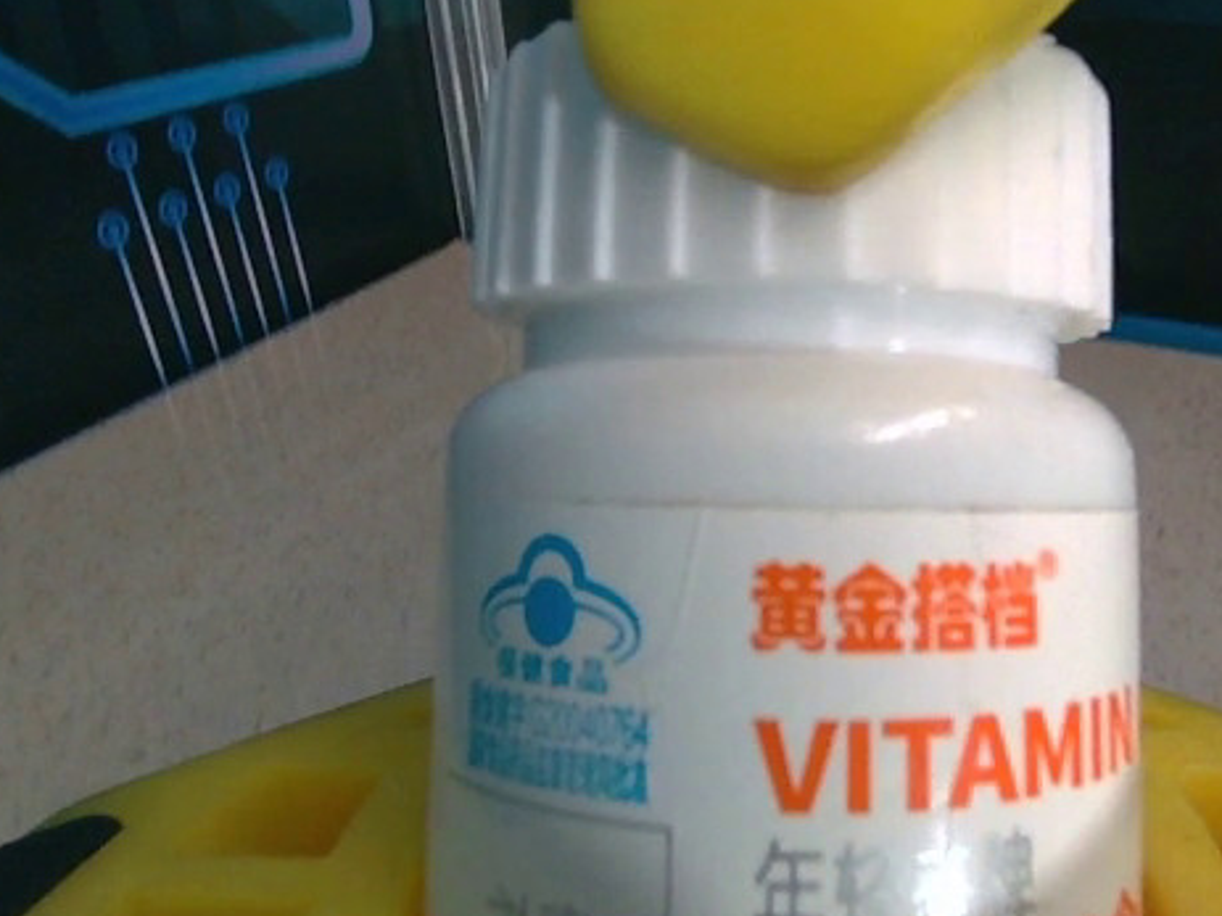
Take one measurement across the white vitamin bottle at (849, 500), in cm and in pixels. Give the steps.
Actual size ≈ 4.0 cm
Edges: (452, 500), (1133, 500)
Size in pixels = 1133 - 452 = 681 px
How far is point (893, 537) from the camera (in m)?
0.050
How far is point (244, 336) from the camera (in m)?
0.637
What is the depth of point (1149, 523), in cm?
43.1
